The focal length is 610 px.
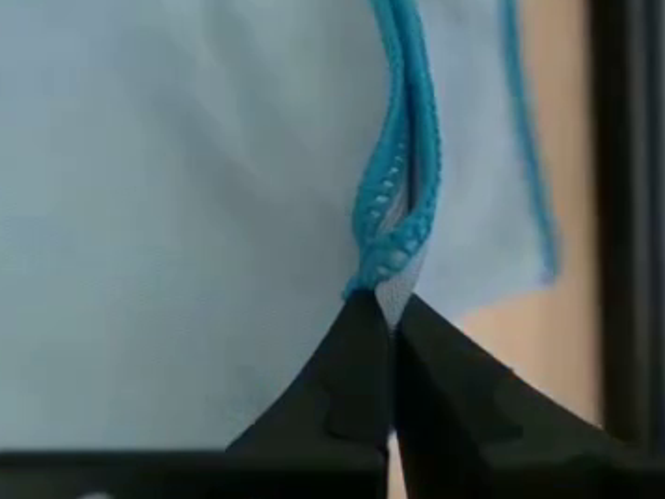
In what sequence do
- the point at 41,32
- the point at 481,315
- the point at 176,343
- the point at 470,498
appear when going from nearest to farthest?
1. the point at 470,498
2. the point at 41,32
3. the point at 176,343
4. the point at 481,315

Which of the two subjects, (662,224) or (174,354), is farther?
(662,224)

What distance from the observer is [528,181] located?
0.24 metres

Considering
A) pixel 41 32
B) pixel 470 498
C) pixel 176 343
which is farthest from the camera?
pixel 176 343

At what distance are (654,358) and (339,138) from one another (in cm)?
17.5

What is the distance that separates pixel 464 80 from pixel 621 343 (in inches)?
5.54

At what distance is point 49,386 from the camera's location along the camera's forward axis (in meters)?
0.18

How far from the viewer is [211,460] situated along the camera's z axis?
0.04m

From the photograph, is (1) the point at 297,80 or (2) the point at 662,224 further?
(2) the point at 662,224

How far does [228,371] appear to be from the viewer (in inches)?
8.06

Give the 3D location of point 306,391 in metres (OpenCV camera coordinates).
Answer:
(-0.003, 0.016, 0.069)

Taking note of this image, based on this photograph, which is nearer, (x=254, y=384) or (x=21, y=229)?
(x=21, y=229)

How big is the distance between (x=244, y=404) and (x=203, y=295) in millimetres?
42

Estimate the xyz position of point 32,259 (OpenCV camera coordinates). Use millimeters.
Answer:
(-88, 3, 174)

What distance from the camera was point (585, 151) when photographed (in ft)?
0.84

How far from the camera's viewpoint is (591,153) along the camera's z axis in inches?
10.11

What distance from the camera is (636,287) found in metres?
0.26

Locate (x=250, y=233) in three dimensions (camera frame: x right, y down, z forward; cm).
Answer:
(-2.7, -0.5, 20.0)

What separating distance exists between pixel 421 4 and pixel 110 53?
0.11m

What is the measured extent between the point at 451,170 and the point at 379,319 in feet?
0.49

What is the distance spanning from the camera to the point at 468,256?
0.785 ft

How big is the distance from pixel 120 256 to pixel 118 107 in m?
0.04

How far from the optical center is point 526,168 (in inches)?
9.60
